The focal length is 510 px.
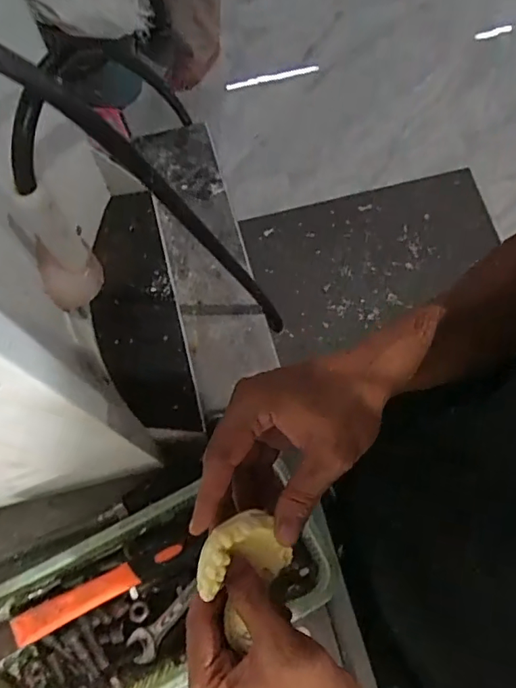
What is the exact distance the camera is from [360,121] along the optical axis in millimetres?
1713

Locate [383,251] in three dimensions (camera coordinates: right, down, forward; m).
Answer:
(0.393, -0.283, 1.605)

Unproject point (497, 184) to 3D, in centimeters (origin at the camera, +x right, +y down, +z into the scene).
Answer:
(76.3, -50.2, 165.4)

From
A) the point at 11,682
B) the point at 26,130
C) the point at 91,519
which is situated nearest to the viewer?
the point at 26,130

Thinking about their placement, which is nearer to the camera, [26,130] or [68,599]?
[26,130]

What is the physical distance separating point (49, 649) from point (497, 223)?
169.1 centimetres

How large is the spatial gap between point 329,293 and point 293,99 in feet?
2.08

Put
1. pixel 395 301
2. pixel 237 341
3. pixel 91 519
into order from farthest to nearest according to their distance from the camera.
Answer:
pixel 395 301, pixel 237 341, pixel 91 519

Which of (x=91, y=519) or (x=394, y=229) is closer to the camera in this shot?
(x=91, y=519)

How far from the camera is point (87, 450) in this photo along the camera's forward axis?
438mm

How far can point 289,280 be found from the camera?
1529 millimetres

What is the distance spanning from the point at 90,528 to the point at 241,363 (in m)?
0.22

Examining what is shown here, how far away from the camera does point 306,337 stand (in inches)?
59.23

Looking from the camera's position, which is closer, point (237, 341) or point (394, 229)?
point (237, 341)

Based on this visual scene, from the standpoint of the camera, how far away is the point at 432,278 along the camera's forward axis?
1546 millimetres

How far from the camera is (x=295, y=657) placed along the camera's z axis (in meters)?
0.27

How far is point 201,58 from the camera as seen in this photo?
1825mm

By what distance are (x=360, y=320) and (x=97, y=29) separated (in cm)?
103.8

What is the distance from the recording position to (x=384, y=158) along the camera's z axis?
169.9cm

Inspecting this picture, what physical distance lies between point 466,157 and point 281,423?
166.0 cm

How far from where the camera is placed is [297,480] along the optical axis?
0.30 meters

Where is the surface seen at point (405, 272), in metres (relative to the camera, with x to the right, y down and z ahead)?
(0.448, -0.212, 1.554)

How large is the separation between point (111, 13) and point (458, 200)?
3.669 ft
